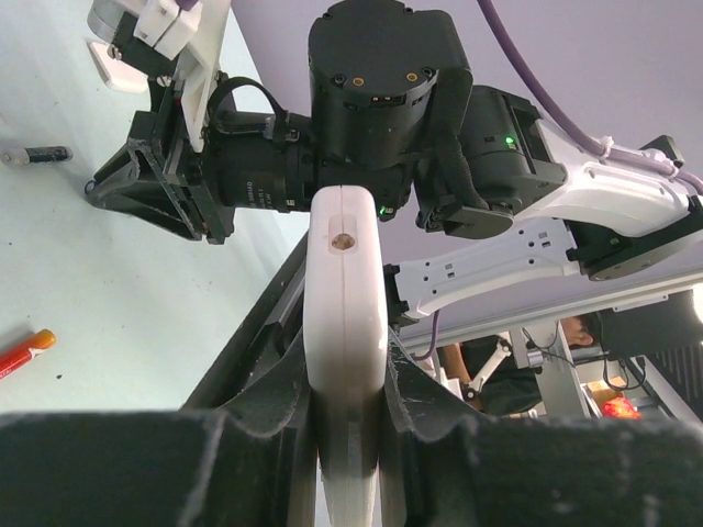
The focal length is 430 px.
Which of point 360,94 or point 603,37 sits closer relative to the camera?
point 360,94

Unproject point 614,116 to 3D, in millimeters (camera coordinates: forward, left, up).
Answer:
(698, -426, 247)

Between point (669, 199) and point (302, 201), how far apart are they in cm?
29.5

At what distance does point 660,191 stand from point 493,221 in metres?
0.184

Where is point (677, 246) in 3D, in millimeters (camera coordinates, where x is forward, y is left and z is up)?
(368, -279, 18)

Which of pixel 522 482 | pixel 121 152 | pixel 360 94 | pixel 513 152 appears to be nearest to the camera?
pixel 522 482

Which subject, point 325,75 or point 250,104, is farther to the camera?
point 250,104

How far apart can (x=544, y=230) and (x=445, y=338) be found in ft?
1.464

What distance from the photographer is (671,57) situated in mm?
651

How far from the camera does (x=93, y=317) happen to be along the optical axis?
0.889 ft

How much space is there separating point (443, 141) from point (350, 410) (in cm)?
16.5

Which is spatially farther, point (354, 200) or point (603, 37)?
point (603, 37)

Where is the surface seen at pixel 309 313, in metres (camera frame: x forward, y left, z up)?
(0.090, 0.010, -0.010)

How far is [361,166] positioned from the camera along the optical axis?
0.216 metres

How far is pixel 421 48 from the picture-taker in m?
0.178

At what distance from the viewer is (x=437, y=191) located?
0.240 m

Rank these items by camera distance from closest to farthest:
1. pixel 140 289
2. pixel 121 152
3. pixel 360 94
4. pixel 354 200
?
pixel 354 200
pixel 360 94
pixel 121 152
pixel 140 289

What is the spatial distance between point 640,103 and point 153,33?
770 millimetres

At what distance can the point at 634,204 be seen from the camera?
0.328 m

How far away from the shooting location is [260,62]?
2.416 ft

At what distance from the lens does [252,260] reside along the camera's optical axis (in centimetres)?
49.9

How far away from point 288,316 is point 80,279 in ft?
0.902

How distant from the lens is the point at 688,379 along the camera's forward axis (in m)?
3.199
